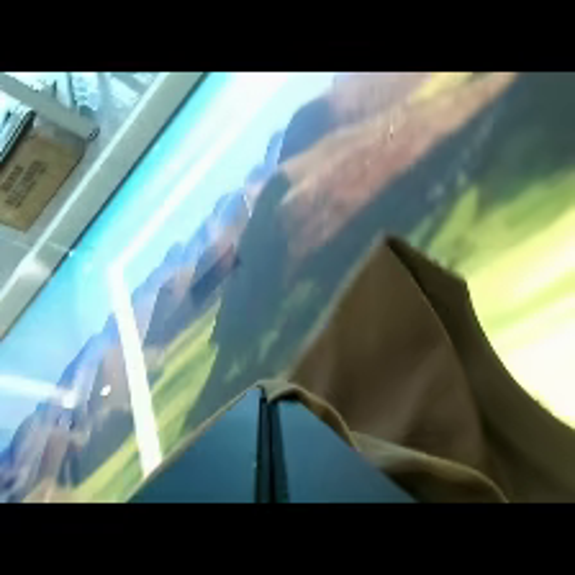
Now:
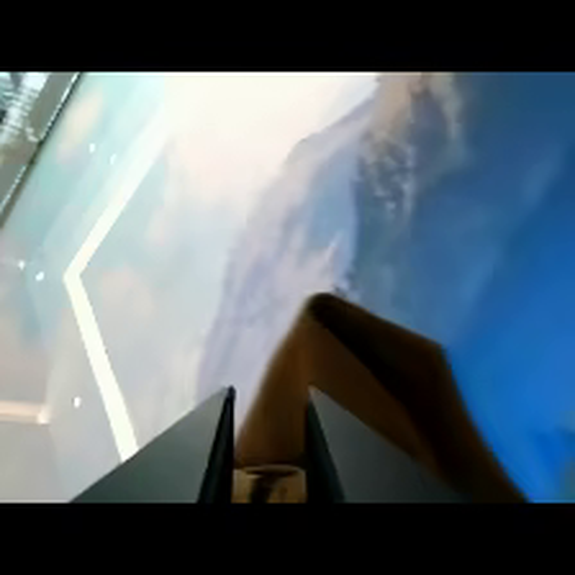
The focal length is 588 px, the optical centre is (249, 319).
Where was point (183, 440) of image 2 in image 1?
on the gripper
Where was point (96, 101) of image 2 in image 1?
[204, 116]
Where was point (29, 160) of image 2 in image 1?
[137, 158]
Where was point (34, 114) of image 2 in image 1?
[148, 121]
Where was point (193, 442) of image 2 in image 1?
on the gripper
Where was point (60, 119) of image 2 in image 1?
[169, 127]
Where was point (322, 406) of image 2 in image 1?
on the gripper
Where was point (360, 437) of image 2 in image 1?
on the gripper
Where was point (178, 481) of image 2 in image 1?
on the gripper
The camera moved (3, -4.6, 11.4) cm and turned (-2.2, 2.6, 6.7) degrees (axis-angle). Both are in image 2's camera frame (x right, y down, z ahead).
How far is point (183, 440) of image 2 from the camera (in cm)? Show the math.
Match in image 1: it moves with the camera, so can't triangulate
Depth ≈ 12.7 cm
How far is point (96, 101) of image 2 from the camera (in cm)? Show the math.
Match in image 1: (204, 116)
Lens distortion: small
With the camera's turn undone = (204, 116) rotated by (2.2, -2.6, -6.7) degrees = (151, 98)
Parallax in x = 151 - 96 = 55 px
Pixels from centre = 151 - 249 = -98 px
Depth = (focal length × move right - pixels from centre × move ahead) / parallax = (588 × 3 - (-98) × 11.4) / 55 = (1764 - (-1117.2)) / 55 = 2881.2 / 55 = 52.4 cm
